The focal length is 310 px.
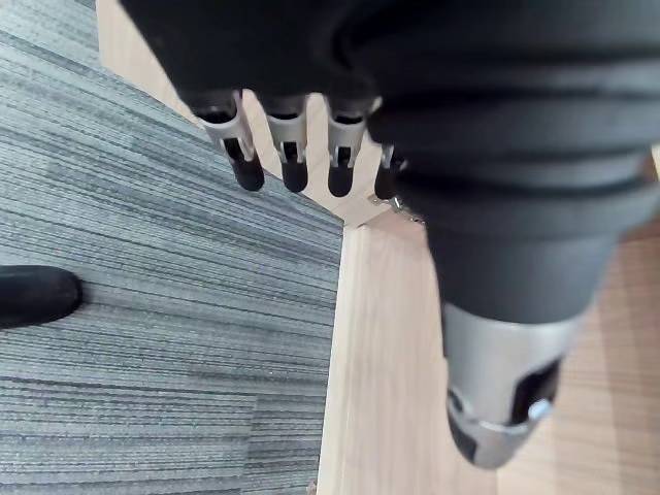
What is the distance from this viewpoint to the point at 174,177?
46.5cm

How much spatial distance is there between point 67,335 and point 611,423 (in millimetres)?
752

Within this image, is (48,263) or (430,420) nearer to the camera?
(48,263)

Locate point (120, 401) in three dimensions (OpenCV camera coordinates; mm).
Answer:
(-264, 178, 376)

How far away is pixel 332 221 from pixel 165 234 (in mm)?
286

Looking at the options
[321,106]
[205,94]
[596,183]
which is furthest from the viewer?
[321,106]

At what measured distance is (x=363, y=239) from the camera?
55.9 cm

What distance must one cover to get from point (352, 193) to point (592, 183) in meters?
0.443

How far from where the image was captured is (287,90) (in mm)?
68

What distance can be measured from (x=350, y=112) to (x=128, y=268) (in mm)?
417

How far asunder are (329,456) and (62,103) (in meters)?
0.622

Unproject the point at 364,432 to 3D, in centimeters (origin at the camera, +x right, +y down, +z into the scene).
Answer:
(3.9, 26.8, 47.0)

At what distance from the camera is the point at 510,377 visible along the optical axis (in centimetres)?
5.0

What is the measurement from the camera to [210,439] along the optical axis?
41.8 centimetres

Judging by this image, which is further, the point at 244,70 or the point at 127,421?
the point at 127,421

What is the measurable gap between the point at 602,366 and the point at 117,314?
2.338 feet

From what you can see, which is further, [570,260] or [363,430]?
[363,430]

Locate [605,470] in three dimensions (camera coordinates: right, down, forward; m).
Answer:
(0.396, 0.322, 0.455)

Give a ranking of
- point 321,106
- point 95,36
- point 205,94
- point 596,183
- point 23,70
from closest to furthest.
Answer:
point 596,183, point 205,94, point 321,106, point 23,70, point 95,36

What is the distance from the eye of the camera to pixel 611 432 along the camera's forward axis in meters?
0.463

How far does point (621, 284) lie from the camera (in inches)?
19.84

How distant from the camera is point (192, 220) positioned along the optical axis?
1.525 feet

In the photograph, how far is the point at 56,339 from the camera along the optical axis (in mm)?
357
